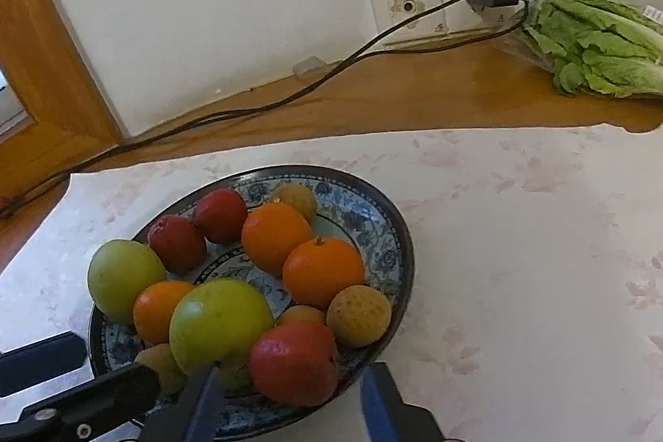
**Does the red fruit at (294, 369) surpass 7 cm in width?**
No

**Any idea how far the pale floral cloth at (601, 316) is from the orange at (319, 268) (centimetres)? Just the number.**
13.2

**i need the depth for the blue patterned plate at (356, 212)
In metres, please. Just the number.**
0.219

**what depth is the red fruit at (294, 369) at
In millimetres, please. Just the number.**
130

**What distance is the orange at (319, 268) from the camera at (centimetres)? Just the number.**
16.8

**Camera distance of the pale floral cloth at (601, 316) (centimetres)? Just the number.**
14.3

